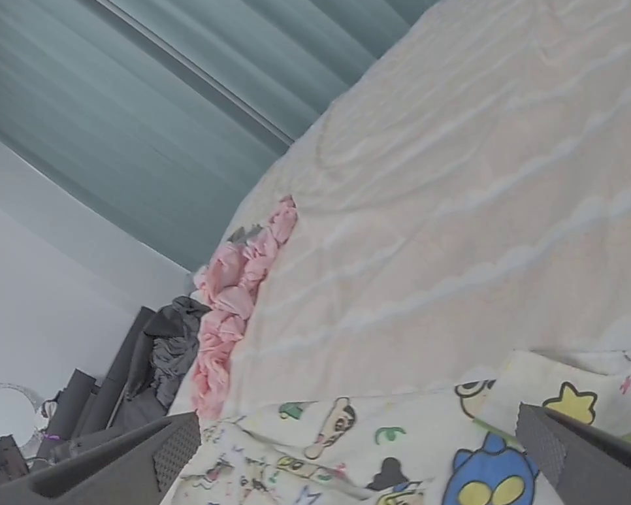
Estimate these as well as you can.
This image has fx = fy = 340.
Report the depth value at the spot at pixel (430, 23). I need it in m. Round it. 0.75 m
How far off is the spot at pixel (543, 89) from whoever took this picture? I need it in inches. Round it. 9 in
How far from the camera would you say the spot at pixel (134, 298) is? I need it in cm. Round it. 244 cm
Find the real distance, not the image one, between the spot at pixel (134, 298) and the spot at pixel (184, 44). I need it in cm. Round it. 186 cm
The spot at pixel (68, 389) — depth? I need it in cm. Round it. 196 cm
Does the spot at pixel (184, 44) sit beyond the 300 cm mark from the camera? No
